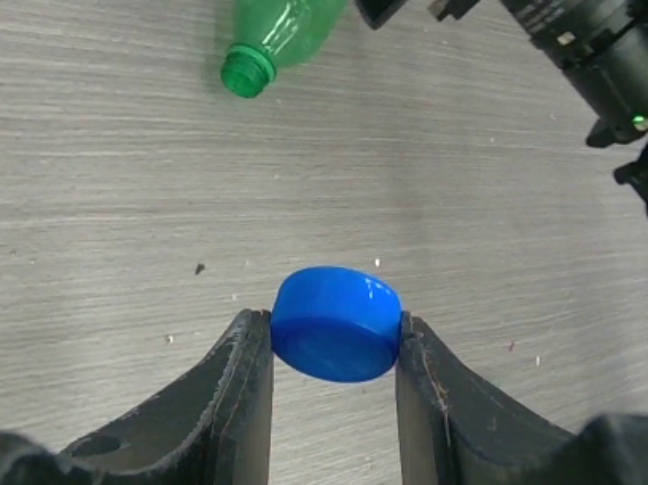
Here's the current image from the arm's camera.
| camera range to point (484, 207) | 0.517 m |
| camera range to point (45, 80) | 0.342 m |
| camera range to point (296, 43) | 0.384 m |
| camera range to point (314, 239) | 0.420 m |
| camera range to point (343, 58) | 0.458 m |
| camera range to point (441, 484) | 0.083 m |
